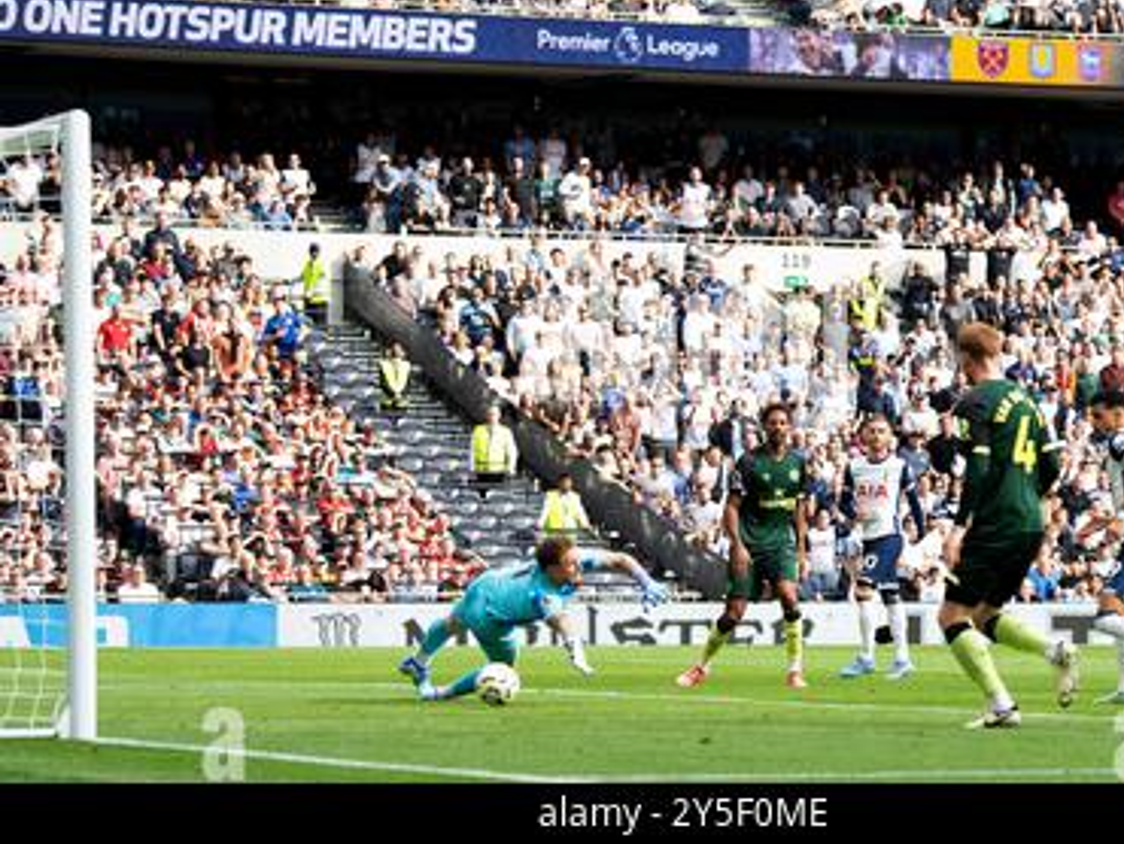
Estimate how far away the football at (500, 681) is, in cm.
2114.1
